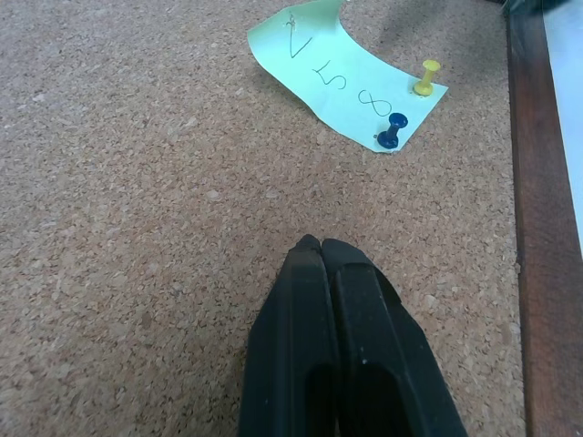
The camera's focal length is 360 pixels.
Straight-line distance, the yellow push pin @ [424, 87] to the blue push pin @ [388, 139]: 3.5 centimetres.
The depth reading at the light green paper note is 15.1 centimetres.
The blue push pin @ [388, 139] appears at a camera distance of 13.3 centimetres.
